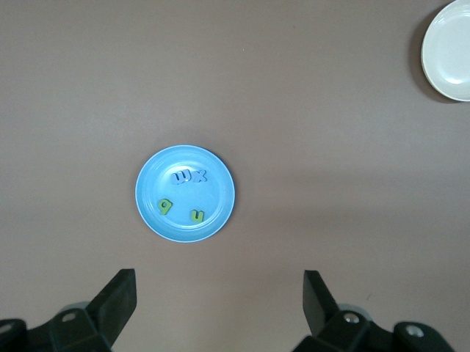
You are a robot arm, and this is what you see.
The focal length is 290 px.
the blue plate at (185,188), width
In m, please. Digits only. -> 0.20
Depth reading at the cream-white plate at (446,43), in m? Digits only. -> 0.57
